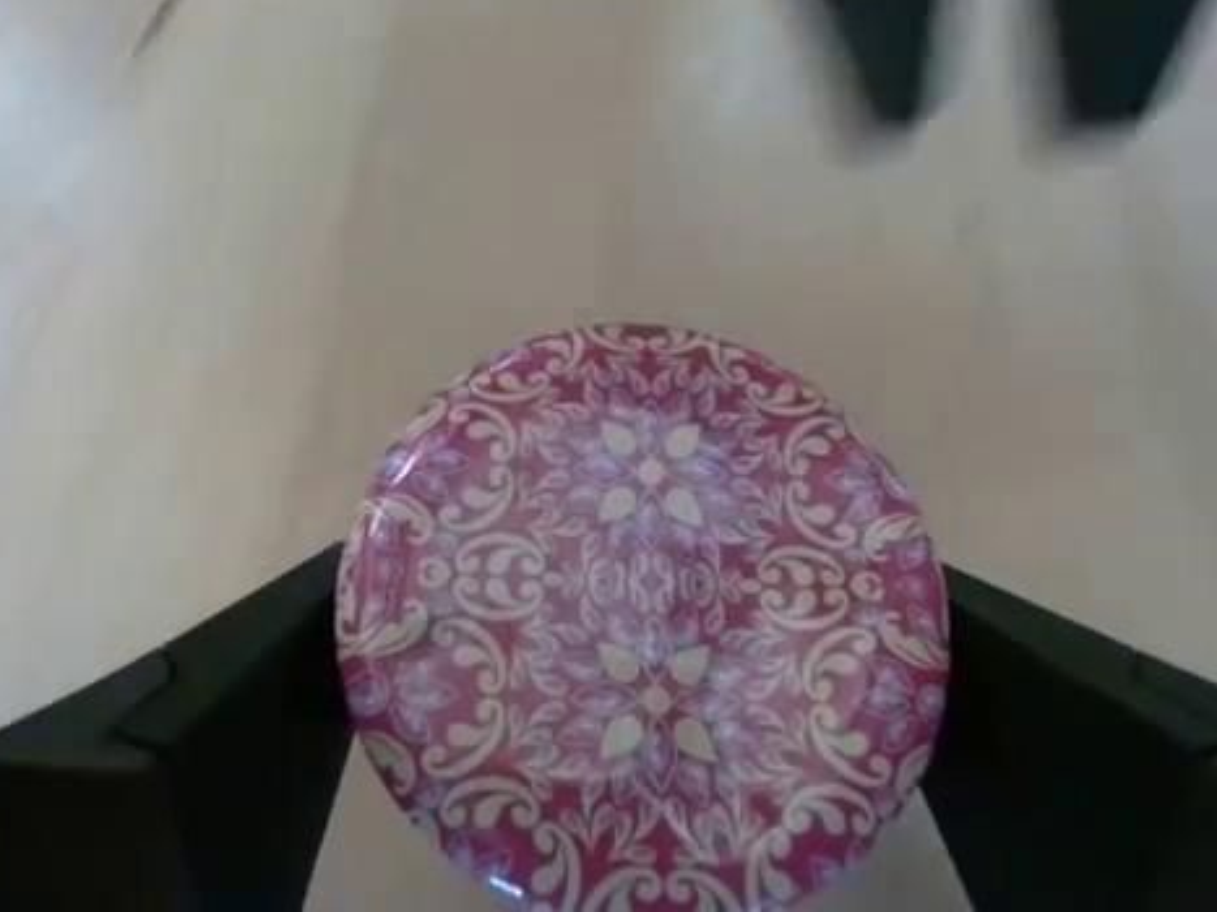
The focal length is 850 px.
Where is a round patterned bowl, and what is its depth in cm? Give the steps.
Pixel: (642, 590)
Edges: (340, 617), (944, 617)
Size in pixels = 944 - 340 = 604 px
Actual size ≈ 5.8 cm
Depth = focal length · actual size / size in pixels = 850 · 5.8 / 604 = 8.2 cm
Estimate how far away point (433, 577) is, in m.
0.083
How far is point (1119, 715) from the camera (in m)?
0.064
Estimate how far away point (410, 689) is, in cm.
7.9
